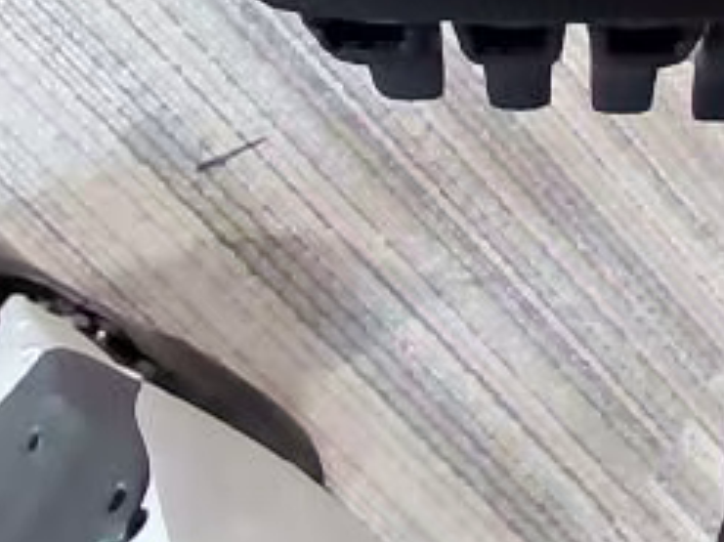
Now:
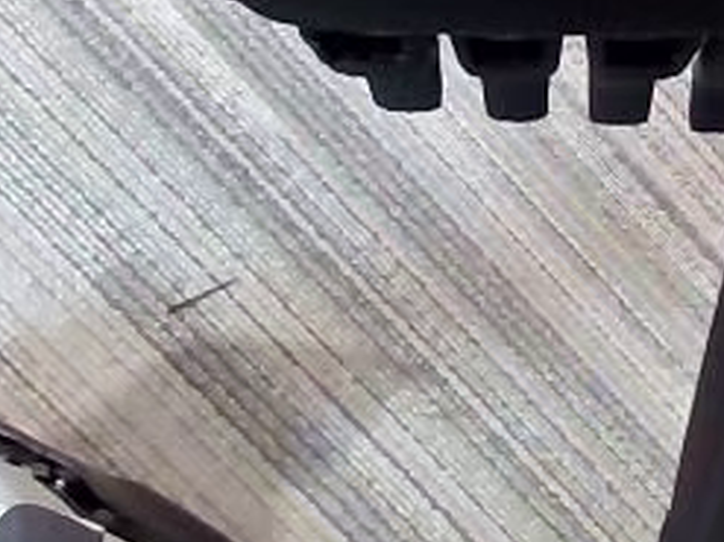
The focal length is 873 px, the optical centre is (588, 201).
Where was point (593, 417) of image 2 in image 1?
[625, 287]
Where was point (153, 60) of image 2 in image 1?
out of view
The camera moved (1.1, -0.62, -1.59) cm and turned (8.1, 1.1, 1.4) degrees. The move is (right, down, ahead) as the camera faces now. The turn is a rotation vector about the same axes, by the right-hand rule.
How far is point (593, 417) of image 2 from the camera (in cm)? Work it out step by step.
Same point in image 1: (625, 287)
Lens distortion: small
With the camera's turn undone = (625, 287) rotated by (-8.1, -1.1, -1.4) degrees = (613, 413)
Parallax in x = 613 - 593 = 20 px
Pixels from centre = 613 - 588 = 25 px
Depth = (focal length · move right - pixels from centre · move ahead) / parallax = (873 · 1.1 - 25 · (-1.59)) / 20 = (960.3 - (-39.75)) / 20 = 1000.05 / 20 = 50.0 cm
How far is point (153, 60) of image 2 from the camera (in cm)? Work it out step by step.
Same point in image 1: out of view, so can't triangulate
Depth by eye ≈ 45.3 cm
